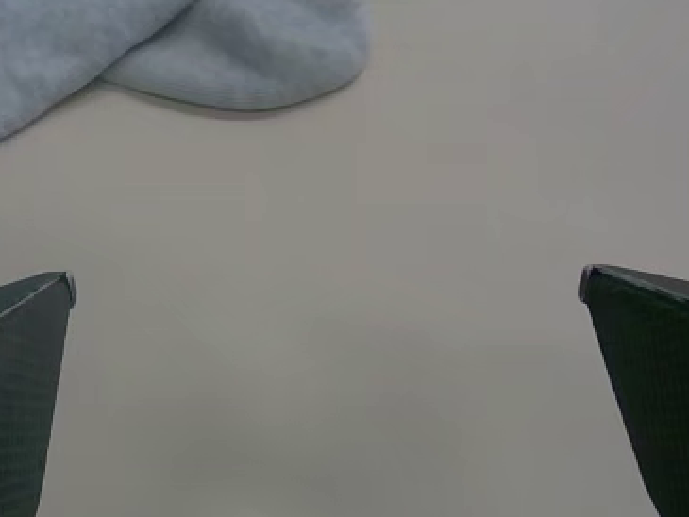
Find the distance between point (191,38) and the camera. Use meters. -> ~0.242 meters
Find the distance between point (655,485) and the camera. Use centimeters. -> ~8.9 centimeters
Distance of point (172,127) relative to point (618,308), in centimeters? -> ~15.8 centimeters
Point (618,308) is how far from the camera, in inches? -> ~3.8 inches
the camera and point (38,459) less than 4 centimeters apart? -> nope
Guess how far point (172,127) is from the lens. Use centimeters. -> ~22.2 centimeters
